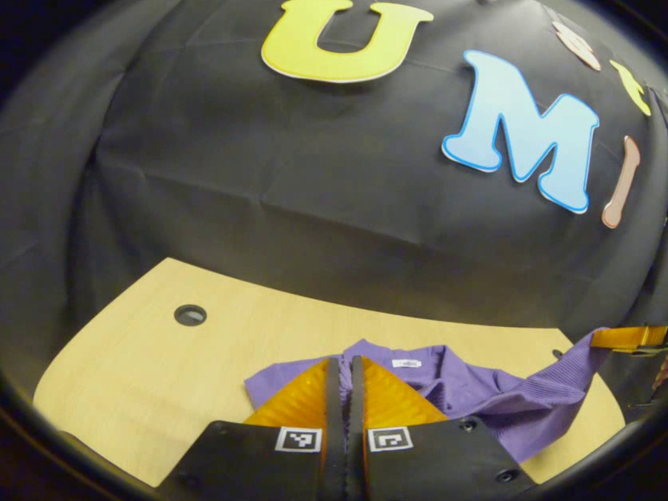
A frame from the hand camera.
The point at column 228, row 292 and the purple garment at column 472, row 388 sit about twenty inches from each other.
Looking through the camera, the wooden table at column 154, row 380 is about nine inches away.
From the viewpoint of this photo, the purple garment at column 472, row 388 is thirteen inches away.
